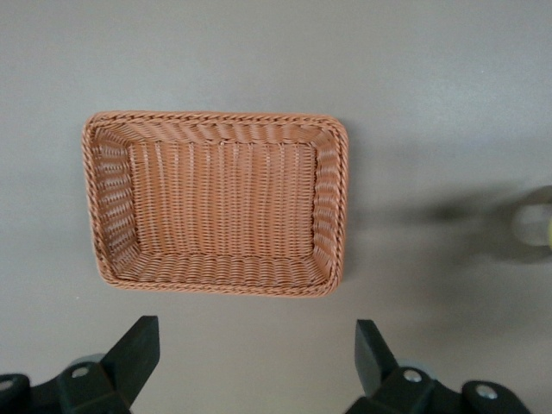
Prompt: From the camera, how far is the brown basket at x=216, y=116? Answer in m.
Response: 0.424 m

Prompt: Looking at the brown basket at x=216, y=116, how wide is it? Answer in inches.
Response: 9.6 in

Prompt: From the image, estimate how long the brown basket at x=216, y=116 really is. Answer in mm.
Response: 347 mm

